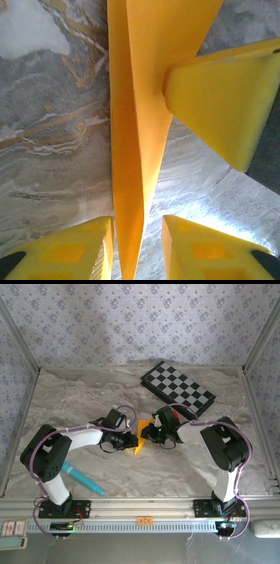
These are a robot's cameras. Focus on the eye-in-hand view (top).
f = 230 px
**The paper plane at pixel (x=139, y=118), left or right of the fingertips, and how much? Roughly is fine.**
Right: 1 millimetre

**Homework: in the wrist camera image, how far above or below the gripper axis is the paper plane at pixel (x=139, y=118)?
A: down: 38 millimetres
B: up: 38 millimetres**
B: up: 38 millimetres

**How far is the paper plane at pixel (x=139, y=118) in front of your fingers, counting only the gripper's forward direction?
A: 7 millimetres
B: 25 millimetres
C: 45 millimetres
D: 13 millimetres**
B: 25 millimetres

